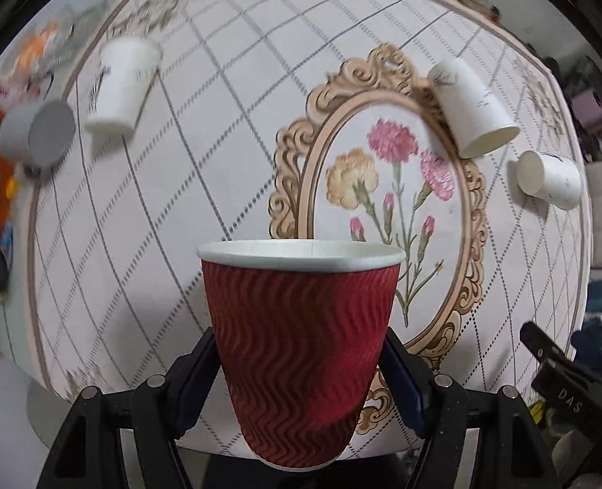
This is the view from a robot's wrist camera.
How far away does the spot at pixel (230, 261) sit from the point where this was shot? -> 2.8 inches, roughly.
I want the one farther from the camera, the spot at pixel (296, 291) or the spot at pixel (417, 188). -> It's the spot at pixel (417, 188).
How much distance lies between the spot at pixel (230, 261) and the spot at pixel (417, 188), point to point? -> My estimate is 7.4 inches.
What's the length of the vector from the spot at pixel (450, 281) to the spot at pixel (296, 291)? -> Approximately 7.7 inches.
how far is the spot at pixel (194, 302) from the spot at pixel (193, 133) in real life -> Roughly 5.7 inches.
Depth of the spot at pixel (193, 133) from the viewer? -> Depth: 7.5 inches.
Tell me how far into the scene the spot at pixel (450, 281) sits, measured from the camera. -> Looks like 8.0 inches.
